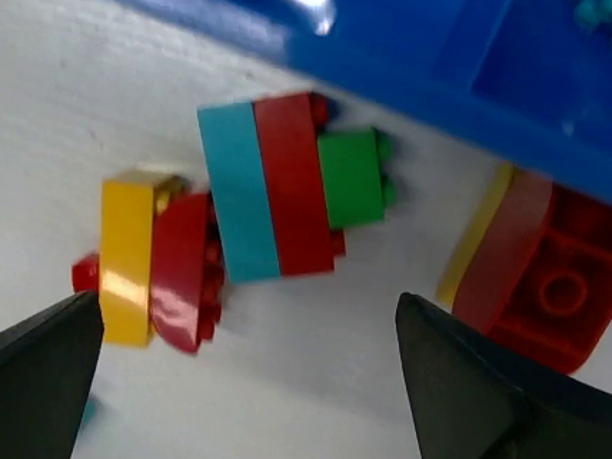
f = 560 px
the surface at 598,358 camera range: 24 cm
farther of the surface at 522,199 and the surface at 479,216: the surface at 479,216
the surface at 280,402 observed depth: 25 cm
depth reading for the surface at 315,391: 24 cm
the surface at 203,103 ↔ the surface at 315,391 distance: 13 cm
